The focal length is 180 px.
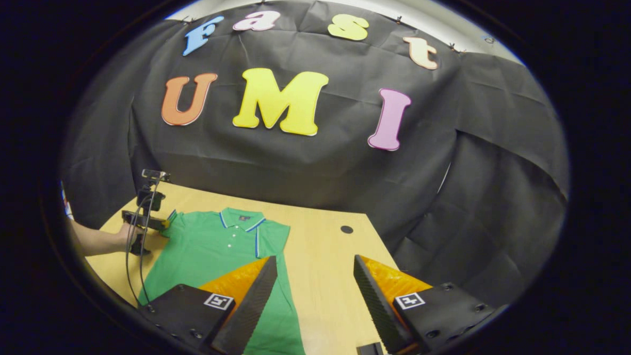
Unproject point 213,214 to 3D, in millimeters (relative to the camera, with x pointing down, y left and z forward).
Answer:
(158, 394, 565)

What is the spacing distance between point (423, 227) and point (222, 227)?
996mm

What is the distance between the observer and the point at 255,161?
0.69 m

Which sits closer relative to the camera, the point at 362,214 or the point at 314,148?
the point at 314,148

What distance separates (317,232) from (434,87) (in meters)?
0.94

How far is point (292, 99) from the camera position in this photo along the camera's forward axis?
613 mm

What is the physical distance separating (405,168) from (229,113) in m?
0.83

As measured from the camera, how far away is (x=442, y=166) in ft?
2.32

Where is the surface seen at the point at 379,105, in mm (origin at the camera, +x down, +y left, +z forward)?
(-344, -267, 627)

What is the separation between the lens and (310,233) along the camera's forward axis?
0.60m

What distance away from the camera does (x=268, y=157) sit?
684 millimetres

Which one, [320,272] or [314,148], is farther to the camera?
[314,148]

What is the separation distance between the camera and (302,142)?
67.2 cm

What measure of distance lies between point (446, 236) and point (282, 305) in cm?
85.5

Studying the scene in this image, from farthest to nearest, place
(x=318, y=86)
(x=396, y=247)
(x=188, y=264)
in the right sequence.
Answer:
(x=396, y=247) > (x=318, y=86) > (x=188, y=264)

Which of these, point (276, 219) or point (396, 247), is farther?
point (396, 247)

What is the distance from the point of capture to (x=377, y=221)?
843mm

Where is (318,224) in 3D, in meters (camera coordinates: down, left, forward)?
(0.217, -0.015, 0.672)

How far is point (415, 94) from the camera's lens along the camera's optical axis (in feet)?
1.95

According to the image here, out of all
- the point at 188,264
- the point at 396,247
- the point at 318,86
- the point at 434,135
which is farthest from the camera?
the point at 396,247

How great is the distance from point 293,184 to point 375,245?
17.63 inches

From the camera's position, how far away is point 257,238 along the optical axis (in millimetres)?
501

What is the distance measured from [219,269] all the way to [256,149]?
0.53 metres
